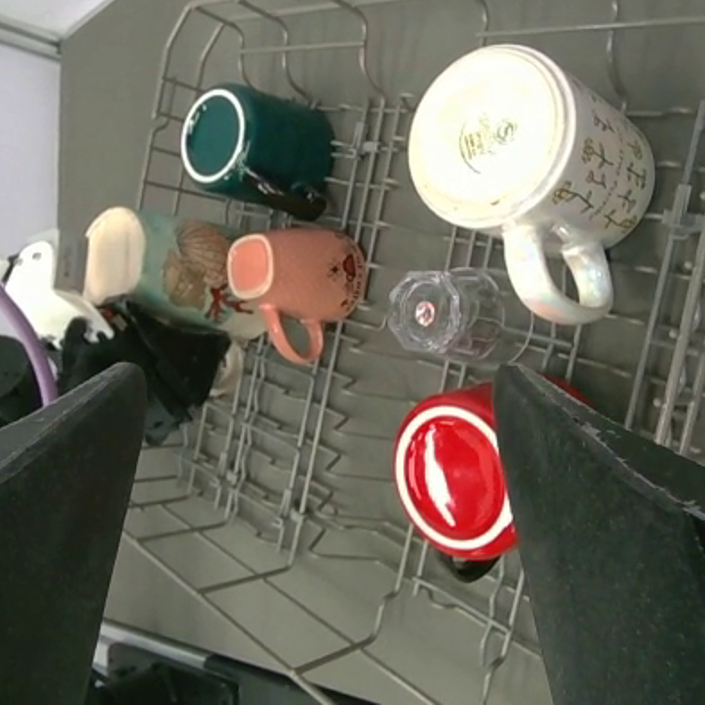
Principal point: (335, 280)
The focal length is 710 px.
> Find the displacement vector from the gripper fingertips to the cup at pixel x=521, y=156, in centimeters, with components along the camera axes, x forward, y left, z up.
(16.1, -8.6, 7.5)
